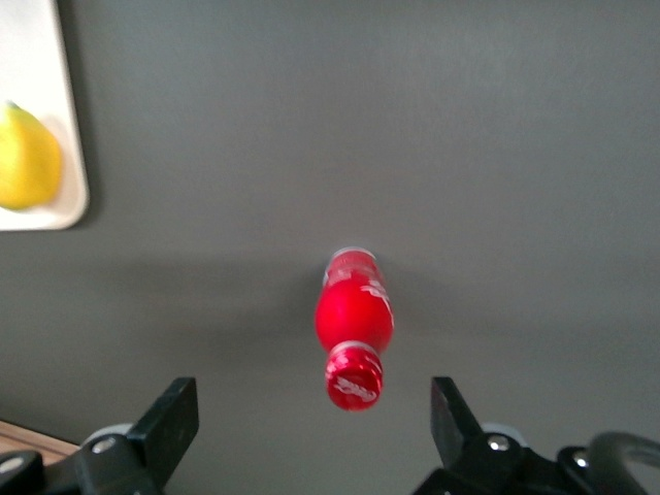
range to the spot at (444, 404) (inches) ... 4
depth at the spot at (53, 208) (inches) ... 14
distance from camera to the spot at (461, 74) (inches) ... 13
